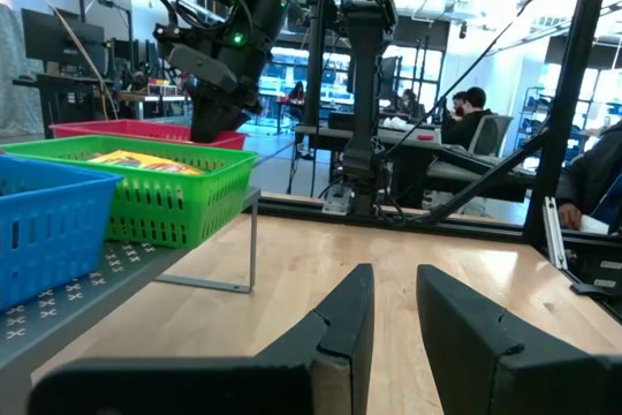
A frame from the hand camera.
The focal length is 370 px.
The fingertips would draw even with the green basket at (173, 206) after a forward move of 140 mm.
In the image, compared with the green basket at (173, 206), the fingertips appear lower.
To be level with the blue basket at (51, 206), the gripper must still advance 70 mm.
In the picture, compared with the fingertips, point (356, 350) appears lower.
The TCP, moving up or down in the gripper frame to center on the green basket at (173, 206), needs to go 28 mm down.
